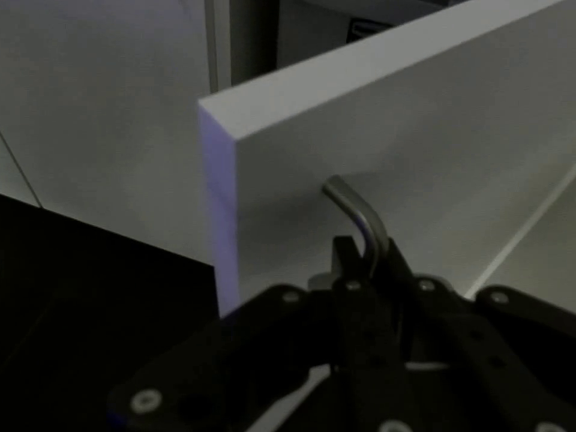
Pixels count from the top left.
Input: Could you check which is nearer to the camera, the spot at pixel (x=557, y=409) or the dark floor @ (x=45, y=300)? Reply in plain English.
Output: Between the spot at pixel (x=557, y=409) and the dark floor @ (x=45, y=300), the one that comes first in depth is the spot at pixel (x=557, y=409).
